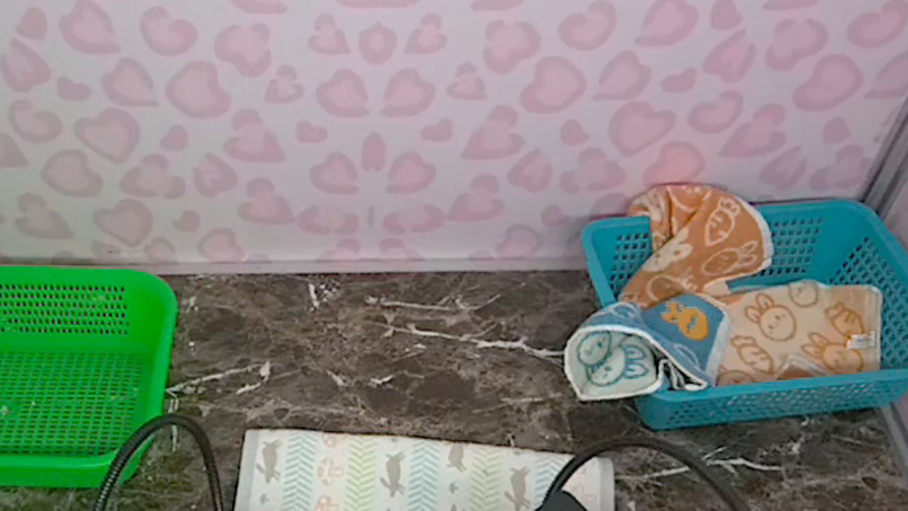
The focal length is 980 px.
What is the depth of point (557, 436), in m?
1.067
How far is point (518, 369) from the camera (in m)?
1.130
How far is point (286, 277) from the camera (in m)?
1.226
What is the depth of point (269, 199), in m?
1.189
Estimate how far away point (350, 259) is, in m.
1.258
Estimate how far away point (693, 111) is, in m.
1.100
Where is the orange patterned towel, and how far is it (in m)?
(690, 247), 1.117 m
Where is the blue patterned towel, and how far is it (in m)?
(621, 350), 1.000 m
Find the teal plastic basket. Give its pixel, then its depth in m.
(857, 241), 1.152 m
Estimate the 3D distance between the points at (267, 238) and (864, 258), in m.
0.704
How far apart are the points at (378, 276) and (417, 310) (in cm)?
7.4
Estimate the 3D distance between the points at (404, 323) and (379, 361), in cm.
6.3
